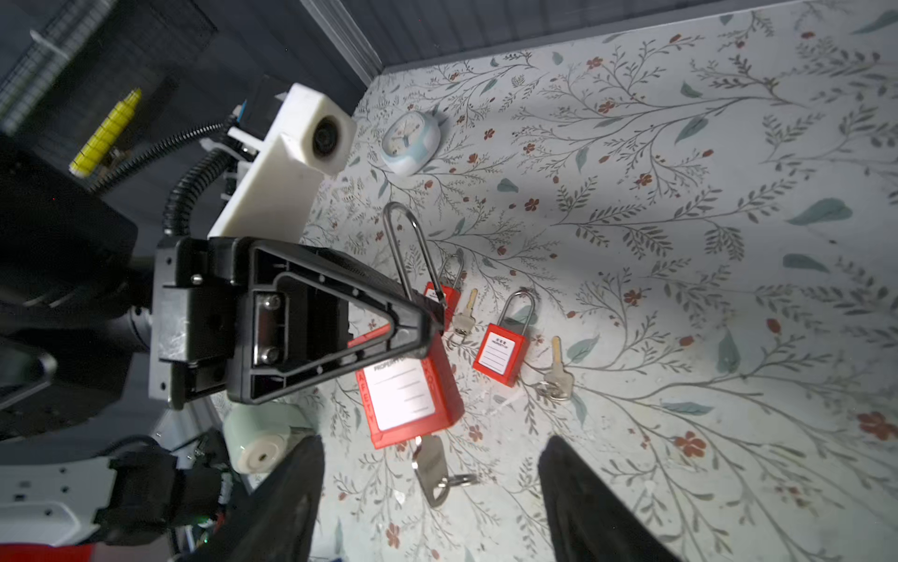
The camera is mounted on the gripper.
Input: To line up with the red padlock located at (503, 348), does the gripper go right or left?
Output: right
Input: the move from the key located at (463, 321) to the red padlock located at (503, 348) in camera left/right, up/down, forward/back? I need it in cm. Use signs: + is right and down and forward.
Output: (3.3, 1.6, -5.6)
